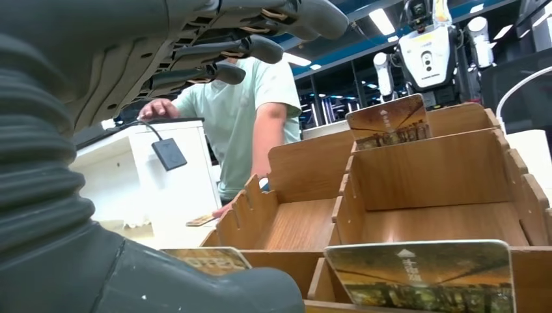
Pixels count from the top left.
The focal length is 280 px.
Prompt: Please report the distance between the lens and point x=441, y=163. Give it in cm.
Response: 20.8

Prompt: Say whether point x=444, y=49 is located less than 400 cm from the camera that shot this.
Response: Yes.

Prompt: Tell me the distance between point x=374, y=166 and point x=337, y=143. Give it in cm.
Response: 5.0

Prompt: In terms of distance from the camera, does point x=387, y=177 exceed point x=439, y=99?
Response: No.

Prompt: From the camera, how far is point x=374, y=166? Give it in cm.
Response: 22.9

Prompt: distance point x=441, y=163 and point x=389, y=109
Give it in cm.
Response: 5.6

